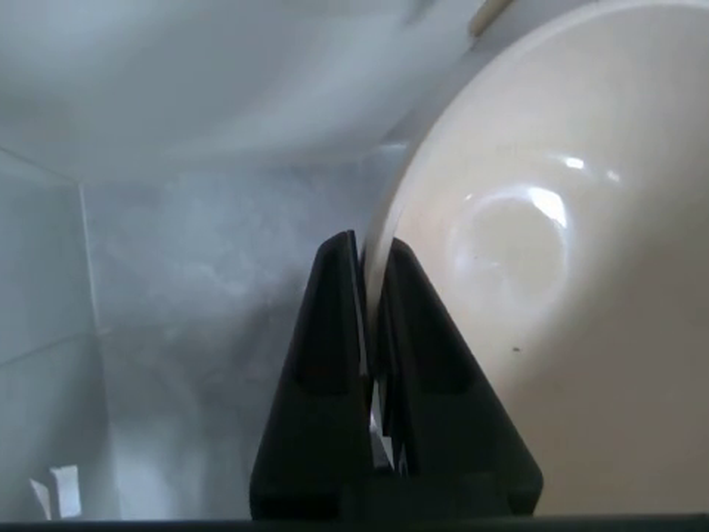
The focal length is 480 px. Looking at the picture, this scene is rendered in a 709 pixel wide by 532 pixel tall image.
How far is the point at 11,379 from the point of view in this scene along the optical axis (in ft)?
1.67

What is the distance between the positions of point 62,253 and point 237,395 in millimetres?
348

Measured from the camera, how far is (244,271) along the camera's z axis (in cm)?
78.7

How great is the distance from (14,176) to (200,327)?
0.35 meters

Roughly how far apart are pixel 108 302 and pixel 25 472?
288 millimetres

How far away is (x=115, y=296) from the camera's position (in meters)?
0.76

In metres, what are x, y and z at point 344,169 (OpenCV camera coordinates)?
(-0.017, -0.160, 0.802)

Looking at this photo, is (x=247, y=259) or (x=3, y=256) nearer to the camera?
(x=3, y=256)

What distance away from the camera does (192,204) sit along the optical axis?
0.77m

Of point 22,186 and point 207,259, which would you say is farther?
point 207,259

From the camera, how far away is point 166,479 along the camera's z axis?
0.81m

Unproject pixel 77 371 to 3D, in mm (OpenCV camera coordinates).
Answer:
(-396, 151, 666)

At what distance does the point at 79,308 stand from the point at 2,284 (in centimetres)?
19.5

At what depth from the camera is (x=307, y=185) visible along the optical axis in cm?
79.6

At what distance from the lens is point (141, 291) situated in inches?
30.27

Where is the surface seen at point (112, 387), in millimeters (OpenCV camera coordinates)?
(-401, 202, 776)

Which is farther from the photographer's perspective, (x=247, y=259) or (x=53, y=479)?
(x=247, y=259)

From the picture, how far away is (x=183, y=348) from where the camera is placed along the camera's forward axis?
2.596 feet

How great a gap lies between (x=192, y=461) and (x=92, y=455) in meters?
0.17

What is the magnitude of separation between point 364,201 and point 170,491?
1.952ft

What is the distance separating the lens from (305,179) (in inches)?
31.26
